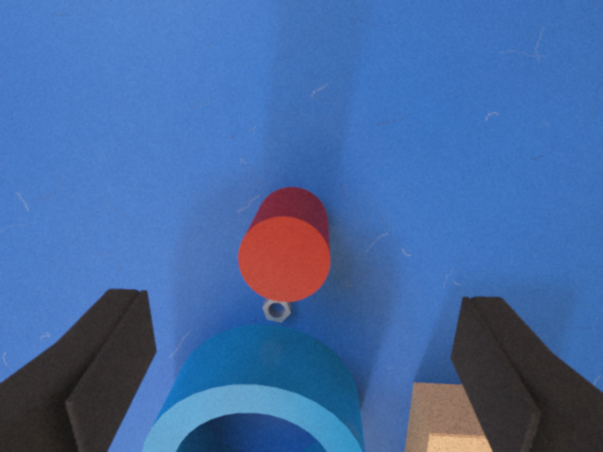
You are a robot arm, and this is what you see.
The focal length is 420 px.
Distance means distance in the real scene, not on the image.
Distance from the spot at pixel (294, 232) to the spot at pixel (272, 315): 75 mm
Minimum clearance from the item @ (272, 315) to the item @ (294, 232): 22 mm
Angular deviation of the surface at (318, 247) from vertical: 90°
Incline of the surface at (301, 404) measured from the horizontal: 0°
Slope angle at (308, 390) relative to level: 90°
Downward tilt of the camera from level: 72°
